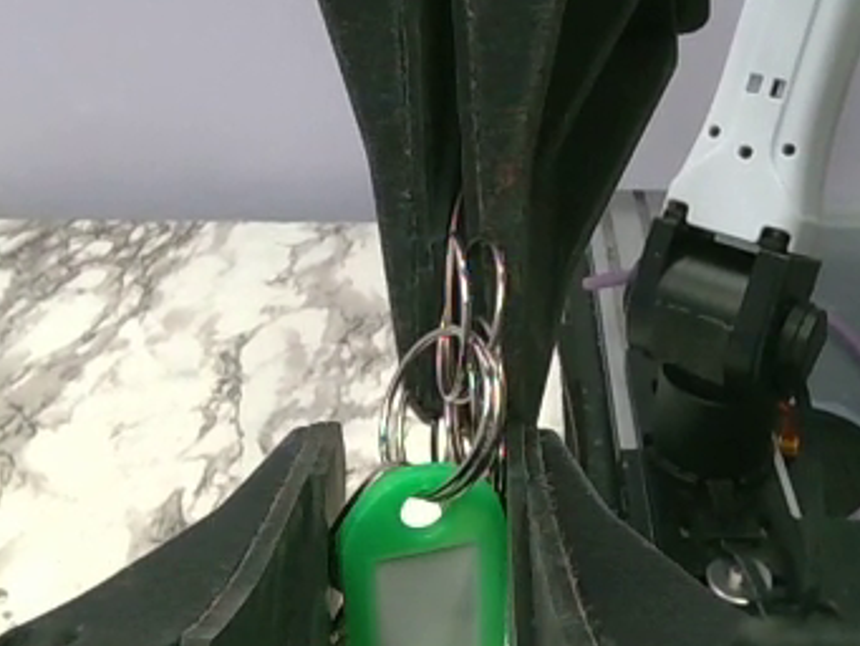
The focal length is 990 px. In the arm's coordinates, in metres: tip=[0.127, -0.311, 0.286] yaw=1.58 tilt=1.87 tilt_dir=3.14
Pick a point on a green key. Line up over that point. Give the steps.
Green key: at (424, 566)
Spot straight below the gripper: (425, 452)
Offset right in the picture ≈ 0.001 m
Offset up in the picture ≈ -0.024 m
Picture right, in the arm's axes = (cos(yaw), sin(yaw)) = (cos(1.58), sin(1.58)) = (-0.009, 1.000)
Picture up, in the arm's axes = (-sin(yaw), cos(yaw)) = (-1.000, -0.009)
Move = offset right × picture right + offset up × picture up = 0.001 × (-0.009, 1.000) + (-0.024) × (-1.000, -0.009) = (0.024, 0.001) m
Goal = tip + move = (0.127, -0.311) + (0.024, 0.001) = (0.151, -0.310) m
Distance to move = √(0.024² + 0.001²) = 0.024 m
Lined up before the move (within 0.02 m)? 0.024 ≥ 0.02, so no
